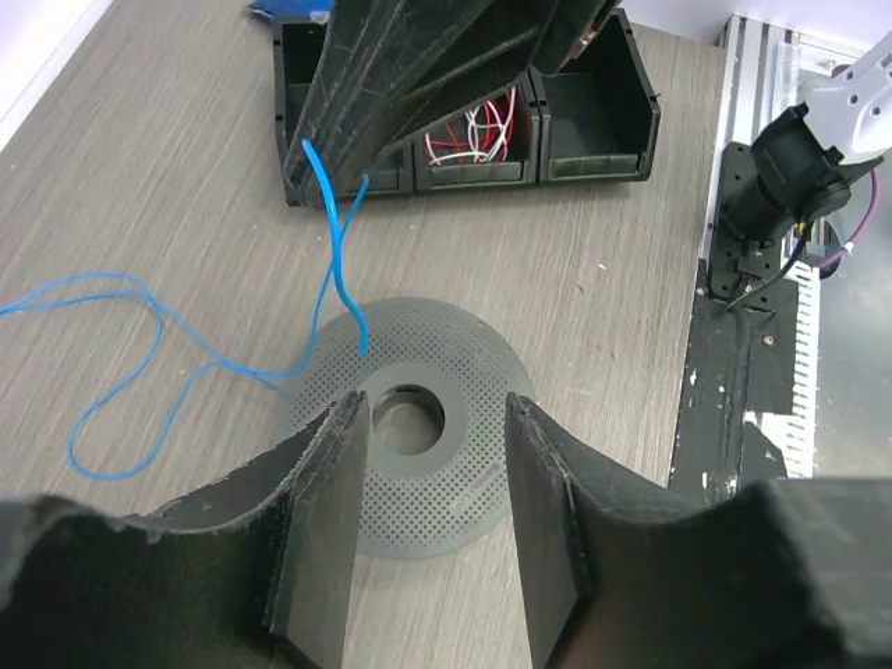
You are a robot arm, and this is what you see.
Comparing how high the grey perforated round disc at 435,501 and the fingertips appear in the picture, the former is lower.
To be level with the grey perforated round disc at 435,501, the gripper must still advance 0.080 metres.
